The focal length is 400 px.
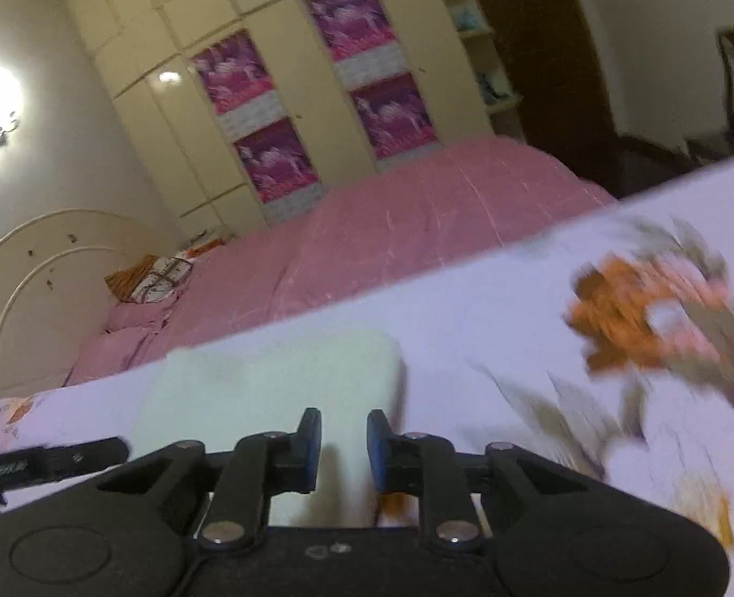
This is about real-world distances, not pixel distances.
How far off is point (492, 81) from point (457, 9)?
60.6cm

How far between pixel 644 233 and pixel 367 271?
0.791 m

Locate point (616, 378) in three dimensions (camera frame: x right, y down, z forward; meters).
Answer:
(0.142, 0.042, 0.188)

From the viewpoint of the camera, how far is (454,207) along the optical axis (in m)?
1.196

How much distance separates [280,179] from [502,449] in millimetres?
2516

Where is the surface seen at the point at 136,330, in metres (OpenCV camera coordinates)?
(-0.911, 0.114, 1.386)

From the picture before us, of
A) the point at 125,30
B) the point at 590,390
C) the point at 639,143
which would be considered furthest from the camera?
the point at 639,143

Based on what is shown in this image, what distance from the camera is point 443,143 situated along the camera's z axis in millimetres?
2332

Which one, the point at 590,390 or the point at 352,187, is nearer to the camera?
the point at 590,390

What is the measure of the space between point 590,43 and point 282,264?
302.4 centimetres

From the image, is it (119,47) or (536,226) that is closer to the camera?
(536,226)

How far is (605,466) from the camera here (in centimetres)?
15.2

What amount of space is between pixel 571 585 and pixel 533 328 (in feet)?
0.750

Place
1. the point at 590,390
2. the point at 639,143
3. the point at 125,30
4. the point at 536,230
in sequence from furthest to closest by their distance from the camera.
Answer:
the point at 639,143 > the point at 125,30 > the point at 536,230 > the point at 590,390

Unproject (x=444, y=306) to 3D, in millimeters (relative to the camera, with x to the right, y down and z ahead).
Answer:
(61, 6, 311)

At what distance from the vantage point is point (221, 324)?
119.9 cm

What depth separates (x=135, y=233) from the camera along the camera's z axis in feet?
6.402

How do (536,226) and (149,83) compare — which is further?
(149,83)

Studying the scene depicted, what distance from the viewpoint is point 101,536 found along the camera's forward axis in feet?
0.141

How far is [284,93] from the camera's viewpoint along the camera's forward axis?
214.4cm

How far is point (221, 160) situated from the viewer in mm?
2325

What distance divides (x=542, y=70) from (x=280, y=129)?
2033 mm

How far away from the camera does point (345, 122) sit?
2.256m
